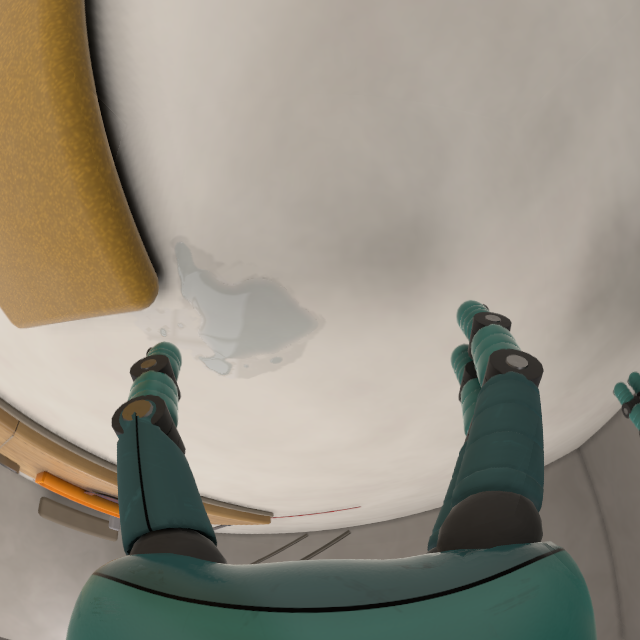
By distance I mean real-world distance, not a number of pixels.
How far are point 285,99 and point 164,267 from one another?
122 mm

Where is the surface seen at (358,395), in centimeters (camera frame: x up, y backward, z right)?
(-7.8, -28.8, 4.0)

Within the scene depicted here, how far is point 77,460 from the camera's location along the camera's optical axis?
39.4 cm

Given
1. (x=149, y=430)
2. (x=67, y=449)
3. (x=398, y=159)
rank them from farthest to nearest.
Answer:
(x=67, y=449), (x=398, y=159), (x=149, y=430)

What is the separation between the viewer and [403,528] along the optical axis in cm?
157.8

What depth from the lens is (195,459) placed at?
0.417 metres

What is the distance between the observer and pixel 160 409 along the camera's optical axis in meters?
0.076

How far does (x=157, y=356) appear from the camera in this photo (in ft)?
0.360

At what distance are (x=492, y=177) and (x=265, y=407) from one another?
0.286 meters

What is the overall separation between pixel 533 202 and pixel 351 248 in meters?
0.132

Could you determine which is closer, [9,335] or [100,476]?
[9,335]

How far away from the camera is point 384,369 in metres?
0.258

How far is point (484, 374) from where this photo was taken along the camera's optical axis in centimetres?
7.8

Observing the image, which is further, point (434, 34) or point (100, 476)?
point (100, 476)

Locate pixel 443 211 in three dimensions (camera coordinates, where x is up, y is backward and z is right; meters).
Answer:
(0.064, -0.151, 0.073)

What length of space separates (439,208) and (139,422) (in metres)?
0.175

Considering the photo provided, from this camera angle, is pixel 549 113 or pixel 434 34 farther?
pixel 549 113

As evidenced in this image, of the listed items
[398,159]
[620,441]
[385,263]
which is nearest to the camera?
[398,159]

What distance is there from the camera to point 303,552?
1740 millimetres

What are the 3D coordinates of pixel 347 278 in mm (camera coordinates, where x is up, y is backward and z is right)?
(27, -183, 18)

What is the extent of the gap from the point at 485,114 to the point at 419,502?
141.6 centimetres

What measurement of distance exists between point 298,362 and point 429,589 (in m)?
0.221

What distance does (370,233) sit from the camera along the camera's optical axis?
0.526 ft
